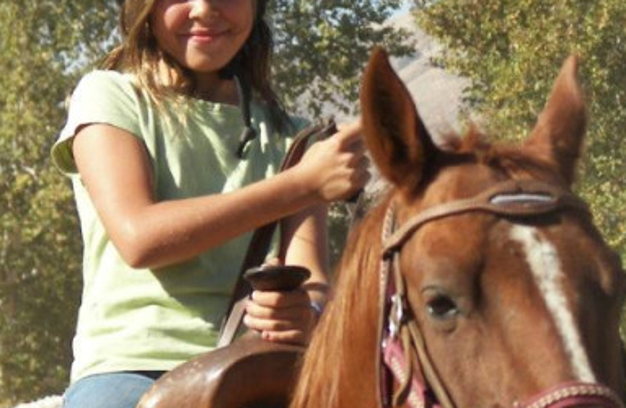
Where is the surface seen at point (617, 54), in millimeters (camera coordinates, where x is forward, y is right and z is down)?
(61014, 5449, -2675)

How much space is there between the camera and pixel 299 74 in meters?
72.5

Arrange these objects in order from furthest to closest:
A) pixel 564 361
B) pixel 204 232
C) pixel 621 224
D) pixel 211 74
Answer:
pixel 621 224
pixel 211 74
pixel 204 232
pixel 564 361

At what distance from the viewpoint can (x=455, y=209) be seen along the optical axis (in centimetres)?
557

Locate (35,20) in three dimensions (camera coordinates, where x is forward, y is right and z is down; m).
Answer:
(69.34, -5.63, -3.72)

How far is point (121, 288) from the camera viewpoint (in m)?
7.78

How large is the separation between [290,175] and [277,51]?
6479cm

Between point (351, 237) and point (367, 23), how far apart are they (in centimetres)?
6873

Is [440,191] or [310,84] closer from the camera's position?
[440,191]

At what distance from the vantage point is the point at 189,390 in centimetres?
720

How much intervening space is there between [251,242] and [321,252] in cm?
54

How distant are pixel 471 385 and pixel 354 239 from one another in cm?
85

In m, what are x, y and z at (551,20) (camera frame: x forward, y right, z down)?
(60.03, 4.21, -3.23)

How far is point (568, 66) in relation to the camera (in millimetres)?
6448

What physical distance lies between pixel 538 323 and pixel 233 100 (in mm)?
3313

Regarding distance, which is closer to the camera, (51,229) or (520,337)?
(520,337)

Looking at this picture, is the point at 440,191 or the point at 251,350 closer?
the point at 440,191

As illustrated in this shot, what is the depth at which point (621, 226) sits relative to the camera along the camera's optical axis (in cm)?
6344

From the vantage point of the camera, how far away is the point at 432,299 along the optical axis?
5478 mm

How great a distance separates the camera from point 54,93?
6839cm

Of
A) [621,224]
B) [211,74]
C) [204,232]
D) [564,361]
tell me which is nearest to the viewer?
[564,361]

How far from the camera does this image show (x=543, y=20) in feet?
197

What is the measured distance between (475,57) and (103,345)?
194 ft
